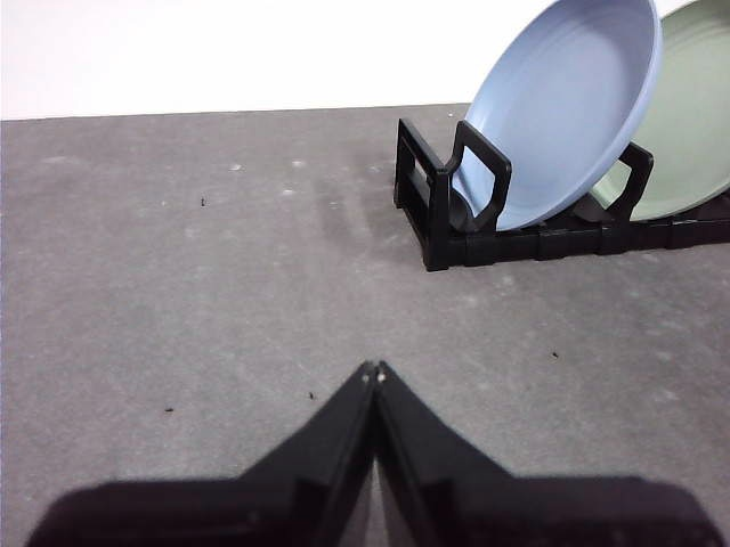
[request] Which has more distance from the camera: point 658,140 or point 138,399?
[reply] Of point 138,399 and point 658,140, the one with the larger depth is point 658,140.
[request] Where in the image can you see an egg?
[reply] I can't find the egg in this picture.
